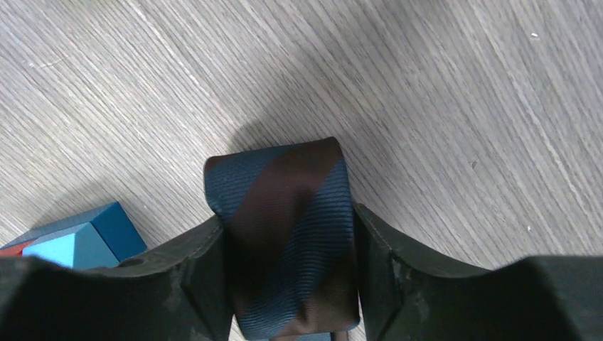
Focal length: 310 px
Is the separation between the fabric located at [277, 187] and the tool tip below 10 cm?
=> Yes
